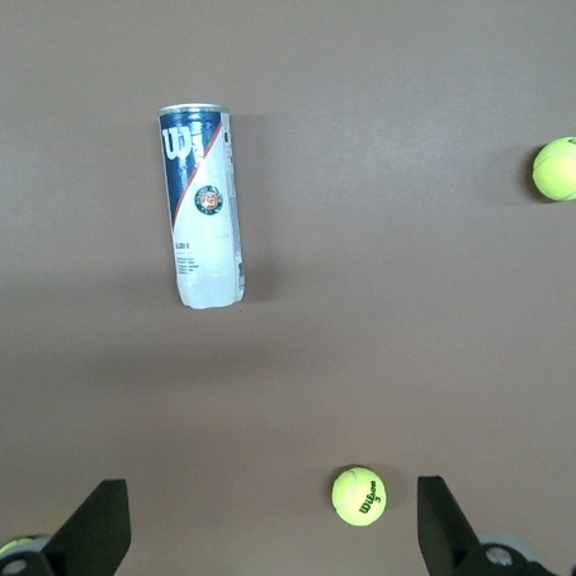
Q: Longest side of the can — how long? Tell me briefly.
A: Measured along its longest side, the can is about 205 millimetres.
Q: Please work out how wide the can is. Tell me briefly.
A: Width-wise, the can comes in at 71 millimetres.
